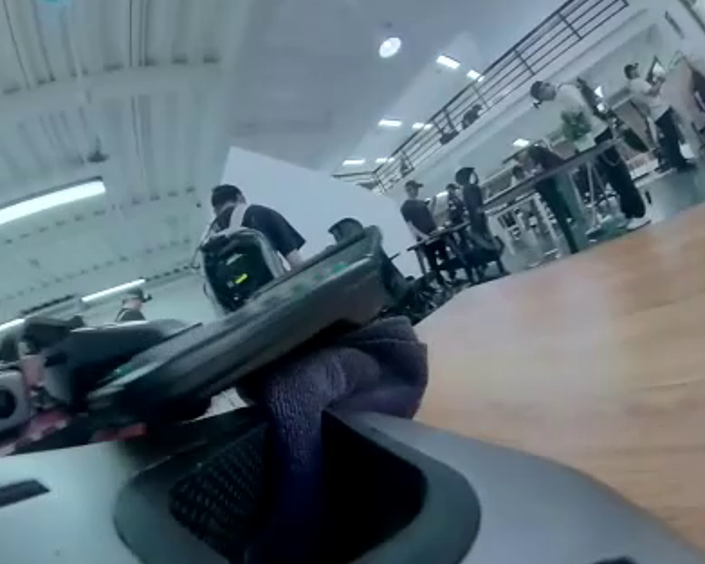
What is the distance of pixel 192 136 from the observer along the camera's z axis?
2171mm

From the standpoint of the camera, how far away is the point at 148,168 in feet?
7.28

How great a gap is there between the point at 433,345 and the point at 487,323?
0.12 metres

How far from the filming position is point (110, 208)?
2383mm

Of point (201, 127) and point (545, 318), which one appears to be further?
point (201, 127)

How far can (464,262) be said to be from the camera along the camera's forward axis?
2446 mm

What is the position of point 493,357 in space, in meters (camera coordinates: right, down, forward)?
(0.204, 0.108, 0.375)

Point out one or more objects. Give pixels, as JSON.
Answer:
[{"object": "dark cloth", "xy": [332, 400]}]

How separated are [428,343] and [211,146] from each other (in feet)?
8.56

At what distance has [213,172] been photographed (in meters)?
2.56

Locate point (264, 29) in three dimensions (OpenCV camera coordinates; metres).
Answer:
(-0.512, -1.675, 1.328)

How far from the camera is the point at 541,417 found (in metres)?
0.21

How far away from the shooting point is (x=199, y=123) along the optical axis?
81.47 inches

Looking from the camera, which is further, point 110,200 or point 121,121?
point 110,200

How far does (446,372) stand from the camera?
1.317ft

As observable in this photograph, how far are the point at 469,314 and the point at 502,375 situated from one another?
13.48 inches

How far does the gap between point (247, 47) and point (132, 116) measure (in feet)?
3.70

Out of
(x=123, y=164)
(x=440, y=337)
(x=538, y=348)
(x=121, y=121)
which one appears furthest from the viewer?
(x=123, y=164)
